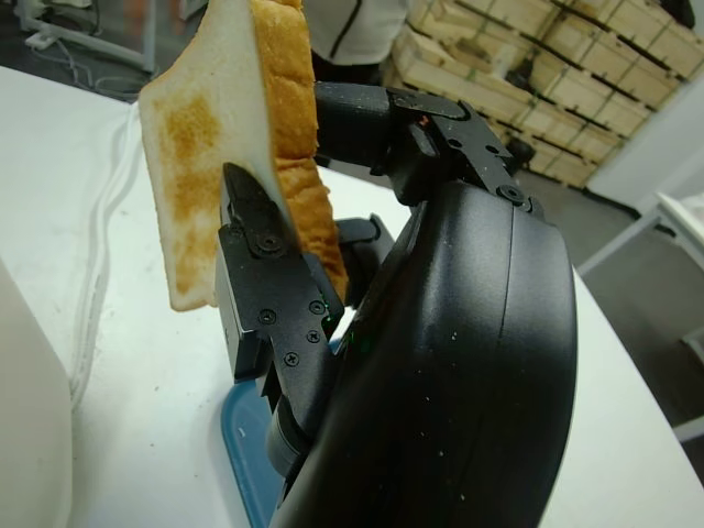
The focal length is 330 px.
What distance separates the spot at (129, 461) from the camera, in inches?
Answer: 7 in.
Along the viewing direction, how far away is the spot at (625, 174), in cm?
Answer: 302 cm.
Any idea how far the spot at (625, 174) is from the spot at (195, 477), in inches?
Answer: 159 in.
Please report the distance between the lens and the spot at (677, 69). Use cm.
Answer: 240 cm.
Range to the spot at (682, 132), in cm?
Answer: 270 cm.
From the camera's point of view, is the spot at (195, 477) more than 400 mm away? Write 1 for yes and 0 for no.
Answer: 0
